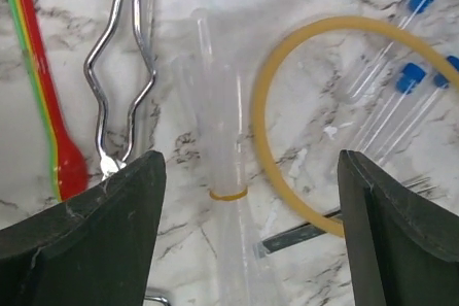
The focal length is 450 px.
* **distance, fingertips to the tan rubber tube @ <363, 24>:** 12.4cm
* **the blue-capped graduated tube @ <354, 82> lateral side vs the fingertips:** right
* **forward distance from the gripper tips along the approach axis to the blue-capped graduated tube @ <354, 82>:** 9.7cm
